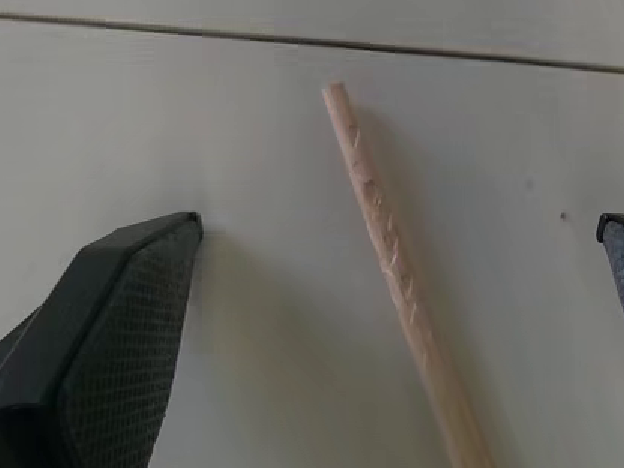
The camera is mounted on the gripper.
From the lens, point (242, 450) is about 96 millimeters away.
Looking through the camera, point (518, 414) is about 103 millimeters away.
Along the camera's viewing axis, point (225, 345) is 100 millimeters out.
The straight-line distance between point (356, 209) and point (242, 450) is 44 millimeters.
